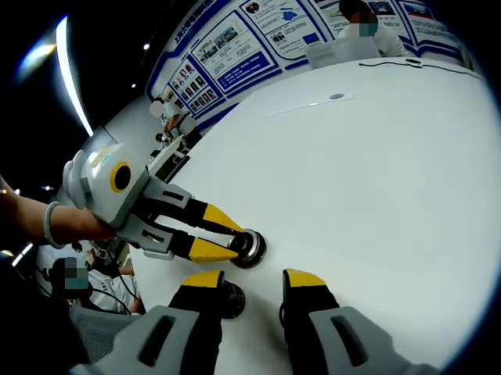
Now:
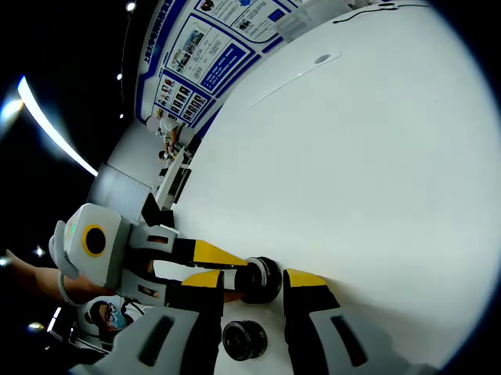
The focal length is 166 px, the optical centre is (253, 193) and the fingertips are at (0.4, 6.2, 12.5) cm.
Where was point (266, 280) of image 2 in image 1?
[254, 251]
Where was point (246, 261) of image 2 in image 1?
[243, 230]
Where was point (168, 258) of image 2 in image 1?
[175, 215]
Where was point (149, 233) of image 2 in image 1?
[164, 189]
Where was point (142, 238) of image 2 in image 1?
[157, 191]
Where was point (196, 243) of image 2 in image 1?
[208, 206]
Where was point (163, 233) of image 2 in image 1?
[179, 192]
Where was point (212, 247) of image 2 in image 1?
[221, 213]
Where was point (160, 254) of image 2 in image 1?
[171, 208]
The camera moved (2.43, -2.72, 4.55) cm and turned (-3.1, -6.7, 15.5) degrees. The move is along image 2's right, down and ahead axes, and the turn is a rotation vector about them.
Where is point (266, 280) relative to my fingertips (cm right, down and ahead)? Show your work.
In image 1: (254, 251)
Lens distortion: too large to triangulate
Estimated depth ≈ 11.3 cm
Right of the camera ≈ 1.0 cm
Down from the camera ≈ 6.6 cm
From the fingertips = (right, down, depth) - fingertips = (1.0, 6.6, 11.3) - (0.4, 6.2, 12.5) = (0.6, 0.4, -1.2) cm
Would the fingertips close on that exact spot? yes
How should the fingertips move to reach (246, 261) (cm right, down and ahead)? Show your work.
In image 1: (243, 230)
Lens distortion: small
With the camera's turn undone = (243, 230) rotated by (3.1, 6.7, -15.5) degrees = (271, 220)
Shift in y = 220 - 261 = -41 px
Pixels from centre = 220 - 193 = 27 px
Depth = (focal length × move down - pixels from centre × move ahead) / shift = (166 × (-2.72) - 27 × 4.55) / (-41) = (-451.52 - 122.85) / (-41) = -574.37 / (-41) = 14.0 cm
Right of the camera ≈ -0.7 cm
Down from the camera ≈ 6.1 cm
From the fingertips = (right, down, depth) - fingertips = (-0.7, 6.1, 14.0) - (0.4, 6.2, 12.5) = (-1.1, -0.1, 1.5) cm
Would the fingertips close on that exact spot? maybe
